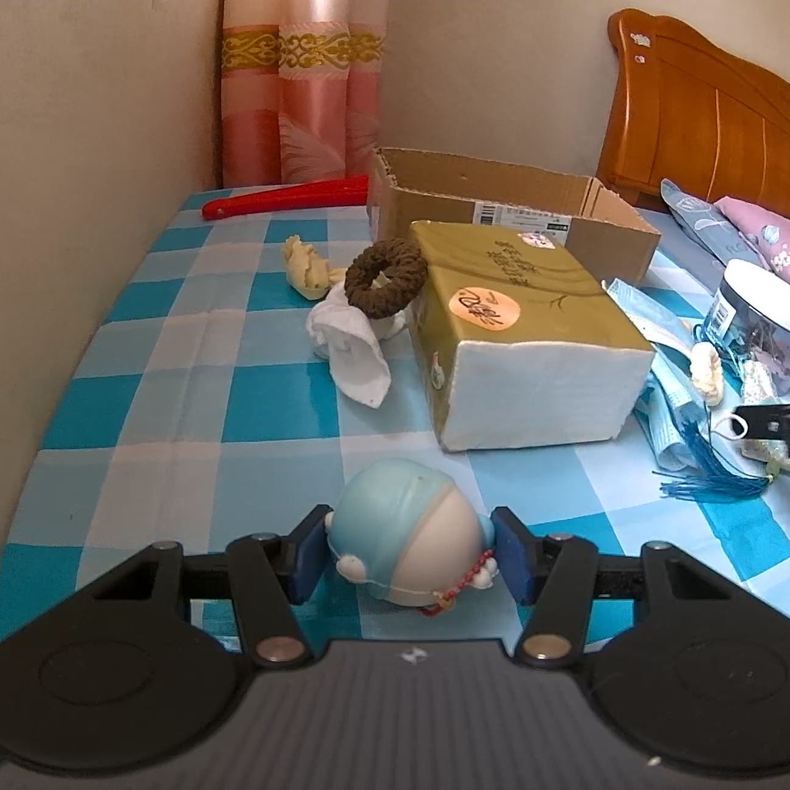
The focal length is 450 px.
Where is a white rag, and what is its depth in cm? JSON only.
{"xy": [343, 333], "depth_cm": 20.3}
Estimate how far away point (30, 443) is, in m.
0.170
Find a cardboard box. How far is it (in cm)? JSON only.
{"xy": [525, 352], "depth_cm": 17.2}
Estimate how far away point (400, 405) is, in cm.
22.6
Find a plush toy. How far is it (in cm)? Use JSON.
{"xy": [406, 536], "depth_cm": 11.5}
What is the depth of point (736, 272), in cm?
27.6
